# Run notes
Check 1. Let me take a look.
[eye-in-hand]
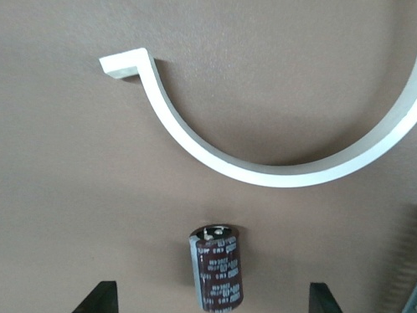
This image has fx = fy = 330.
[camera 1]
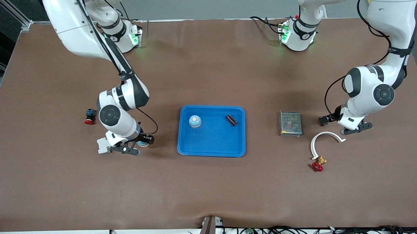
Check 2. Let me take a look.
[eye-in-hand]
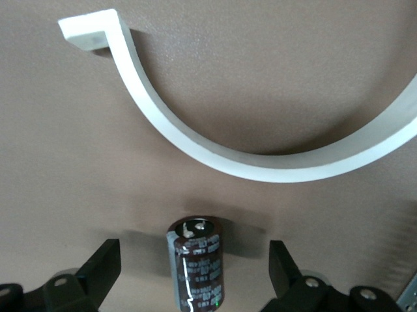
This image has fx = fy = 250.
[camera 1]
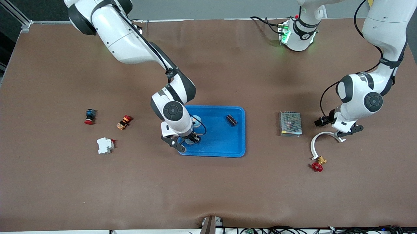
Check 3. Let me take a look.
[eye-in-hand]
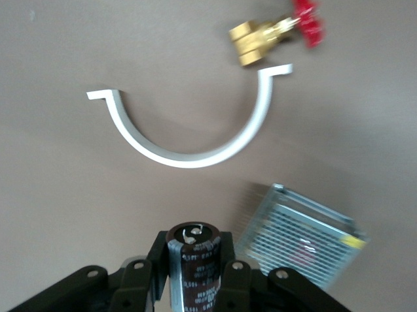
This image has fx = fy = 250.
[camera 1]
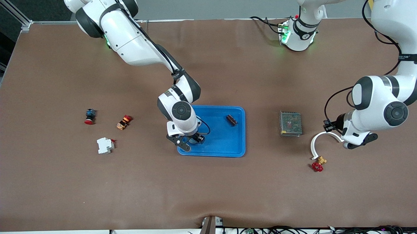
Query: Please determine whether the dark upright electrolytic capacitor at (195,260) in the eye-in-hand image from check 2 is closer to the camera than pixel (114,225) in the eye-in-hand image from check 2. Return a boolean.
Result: true
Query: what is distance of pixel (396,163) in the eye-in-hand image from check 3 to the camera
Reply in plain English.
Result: It's 26.9 centimeters away.
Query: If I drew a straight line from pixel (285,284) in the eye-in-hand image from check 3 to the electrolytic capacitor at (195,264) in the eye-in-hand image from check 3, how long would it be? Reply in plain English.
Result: My estimate is 4.7 centimeters.
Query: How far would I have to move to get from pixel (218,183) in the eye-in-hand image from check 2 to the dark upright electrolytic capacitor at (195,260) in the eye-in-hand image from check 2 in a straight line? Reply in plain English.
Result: Close to 4.3 centimeters.
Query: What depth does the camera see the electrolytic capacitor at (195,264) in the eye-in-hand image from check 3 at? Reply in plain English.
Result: It's 12.9 centimeters away.
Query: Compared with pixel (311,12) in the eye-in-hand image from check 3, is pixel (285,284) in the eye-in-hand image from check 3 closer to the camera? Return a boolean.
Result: true
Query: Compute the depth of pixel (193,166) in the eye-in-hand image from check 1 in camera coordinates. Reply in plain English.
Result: It's 20.3 centimeters away.
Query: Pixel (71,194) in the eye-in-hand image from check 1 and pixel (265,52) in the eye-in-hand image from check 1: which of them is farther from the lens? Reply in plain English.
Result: It would be pixel (71,194) in the eye-in-hand image from check 1.
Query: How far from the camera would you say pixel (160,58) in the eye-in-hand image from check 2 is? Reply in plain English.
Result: 12.9 centimeters or so.
